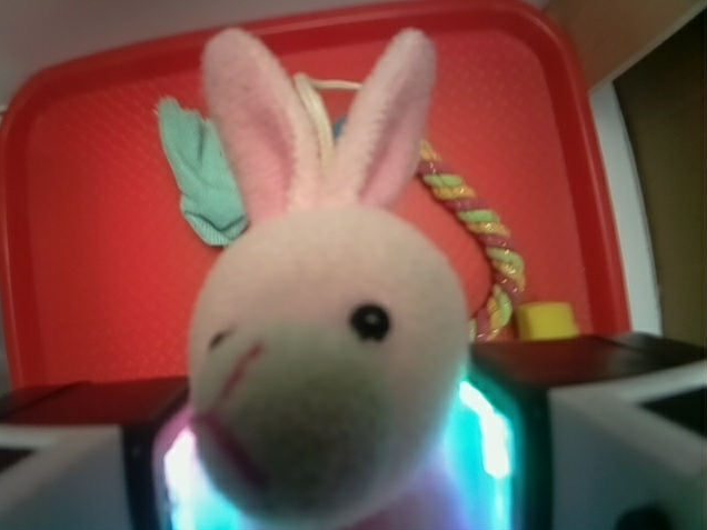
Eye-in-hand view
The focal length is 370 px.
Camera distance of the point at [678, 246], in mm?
242mm or so.
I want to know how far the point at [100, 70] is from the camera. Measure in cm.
The camera is 23.6cm from the point at [100, 70].
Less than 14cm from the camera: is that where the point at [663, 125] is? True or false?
False.
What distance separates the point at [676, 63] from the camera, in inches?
8.5in.
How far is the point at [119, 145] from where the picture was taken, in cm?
About 24.1cm.
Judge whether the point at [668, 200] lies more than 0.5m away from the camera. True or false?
False.
